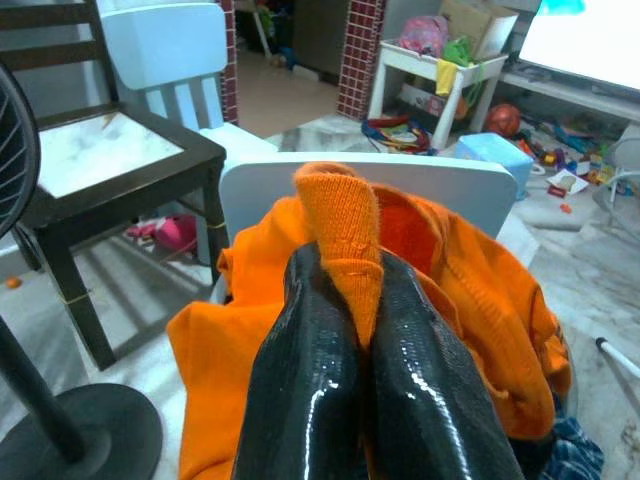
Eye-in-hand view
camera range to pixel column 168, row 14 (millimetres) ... 1069
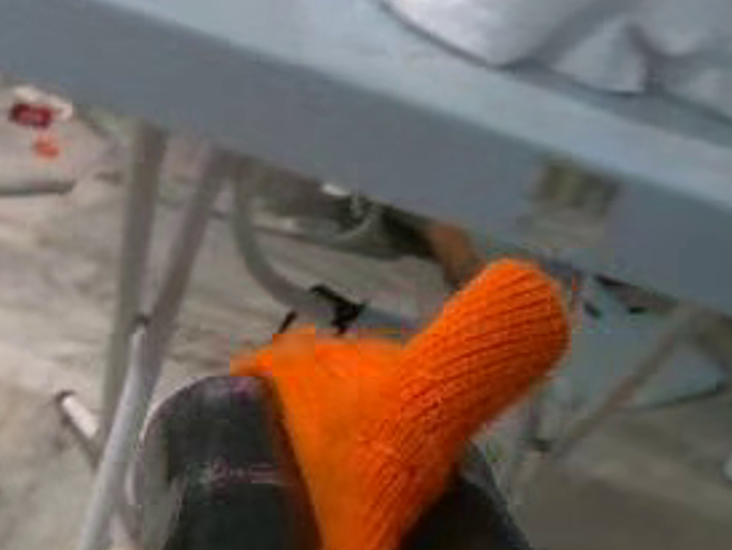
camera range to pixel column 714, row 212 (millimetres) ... 418
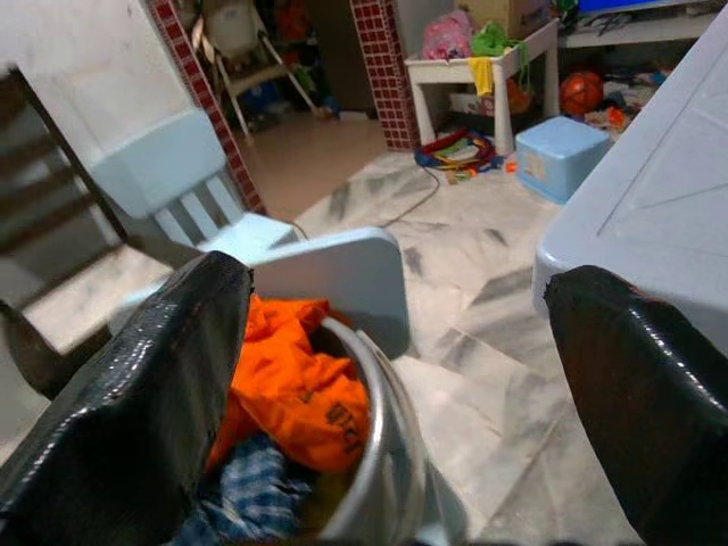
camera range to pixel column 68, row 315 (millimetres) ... 1002
